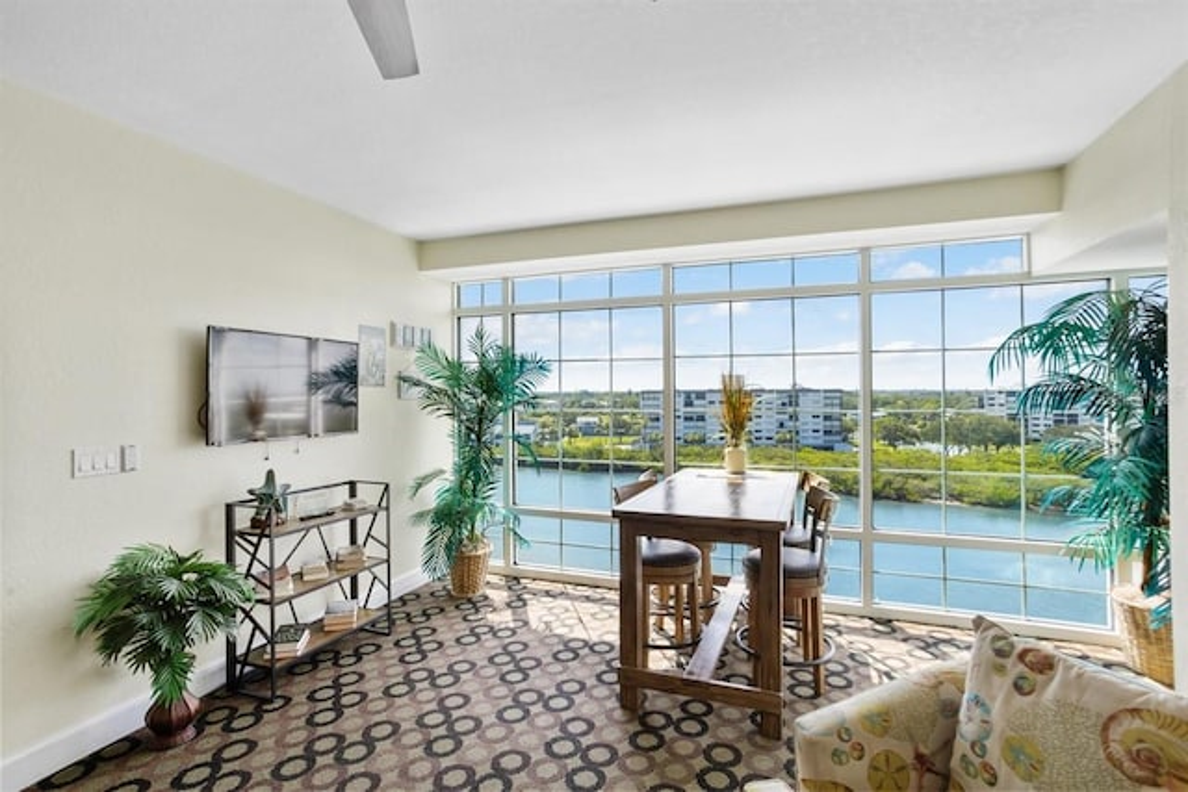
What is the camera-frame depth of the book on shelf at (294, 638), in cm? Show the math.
Edges: (275, 639), (309, 639)
Real size parallel to the image plane ≈ 17.9 cm
Apparent size = 309 - 275 = 34 px
Focal length ≈ 550 px
Depth = focal length × real size / apparent size = 550 × 17.9 / 34 = 289.6 cm
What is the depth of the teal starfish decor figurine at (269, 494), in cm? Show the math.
Edges: (269, 468), (269, 527)
Real size parallel to the image plane ≈ 30.5 cm
Apparent size = 527 - 468 = 59 px
Depth = focal length × real size / apparent size = 550 × 30.5 / 59 = 284.3 cm
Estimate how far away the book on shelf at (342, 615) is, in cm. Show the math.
Edges: (323, 615), (358, 615)
Real size parallel to the image plane ≈ 20.2 cm
Apparent size = 358 - 323 = 35 px
Depth = focal length × real size / apparent size = 550 × 20.2 / 35 = 317.4 cm
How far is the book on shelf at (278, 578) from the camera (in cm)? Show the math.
Edges: (254, 577), (292, 577)
Real size parallel to the image plane ≈ 20.5 cm
Apparent size = 292 - 254 = 38 px
Depth = focal length × real size / apparent size = 550 × 20.5 / 38 = 296.7 cm
